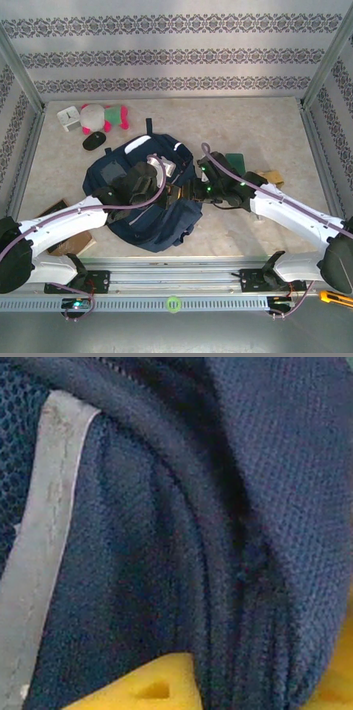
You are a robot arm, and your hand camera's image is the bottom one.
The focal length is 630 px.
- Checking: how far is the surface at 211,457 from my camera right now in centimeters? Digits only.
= 9.7
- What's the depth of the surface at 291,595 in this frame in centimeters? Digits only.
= 7.3
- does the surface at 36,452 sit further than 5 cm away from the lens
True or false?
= true
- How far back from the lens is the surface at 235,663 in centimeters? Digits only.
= 8.0
